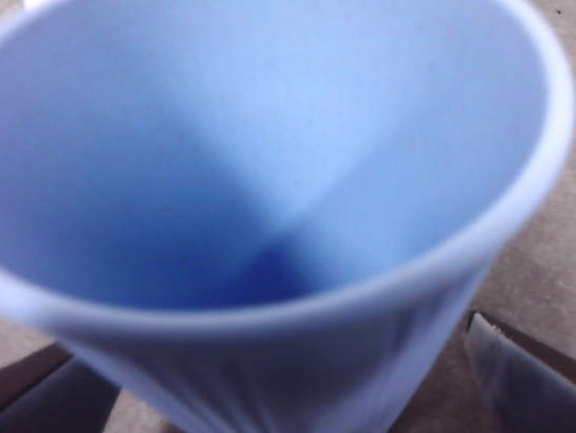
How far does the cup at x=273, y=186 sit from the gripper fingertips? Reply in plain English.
Straight-line range from the fingertips to the cup at x=273, y=186: 39 mm.

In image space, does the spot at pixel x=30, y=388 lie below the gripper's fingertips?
Yes.

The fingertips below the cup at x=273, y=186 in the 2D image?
Yes.

